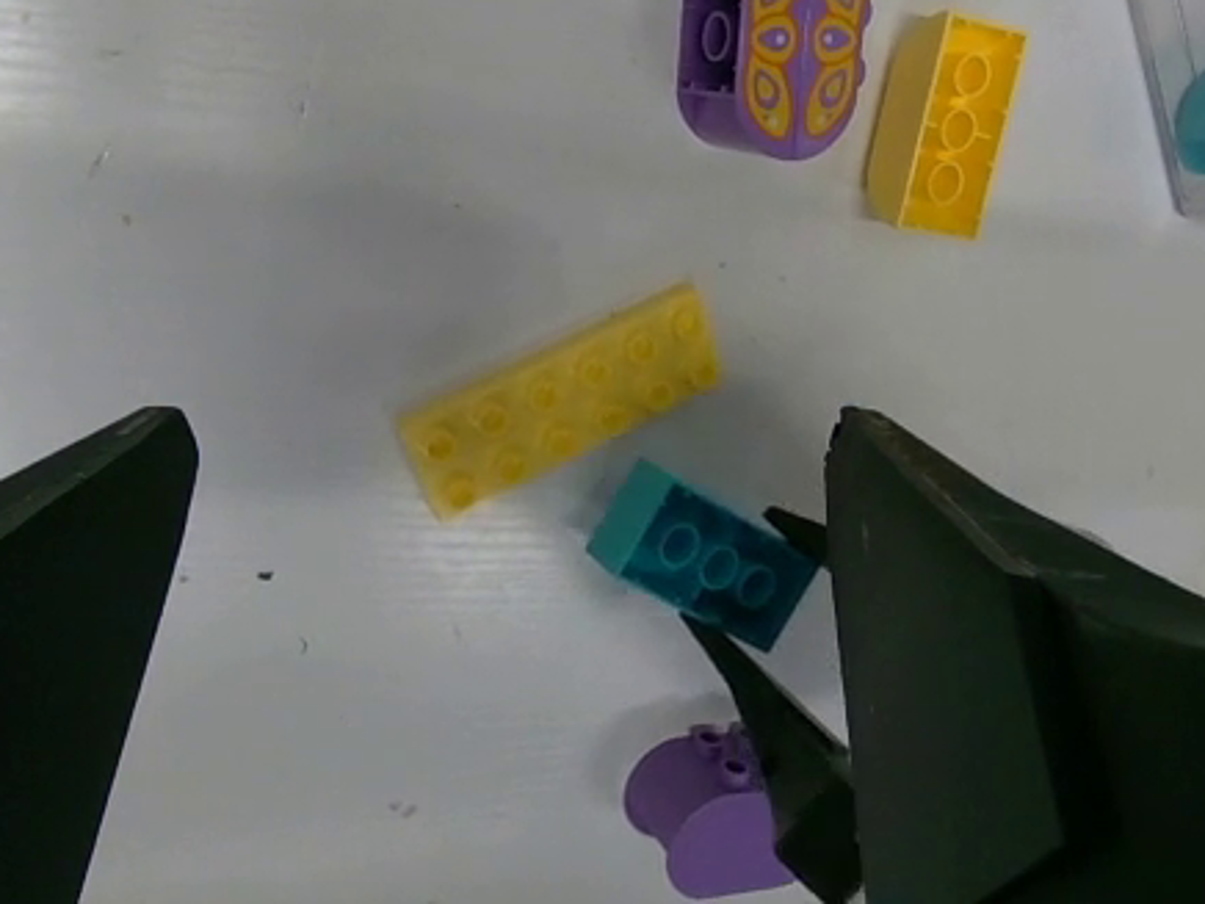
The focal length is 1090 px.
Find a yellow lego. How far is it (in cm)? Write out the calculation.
Pixel: (507, 429)
Edge pixels: (414, 471), (712, 332)
Size in pixels = √((712 - 414)² + (471 - 332)²) = 329 px
Actual size ≈ 9.7 cm
Distance from the camera = focal length × actual size / size in pixels = 1090 × 9.7 / 329 = 32.1 cm
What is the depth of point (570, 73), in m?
0.29
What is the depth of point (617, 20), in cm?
29.5
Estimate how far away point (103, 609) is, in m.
0.12
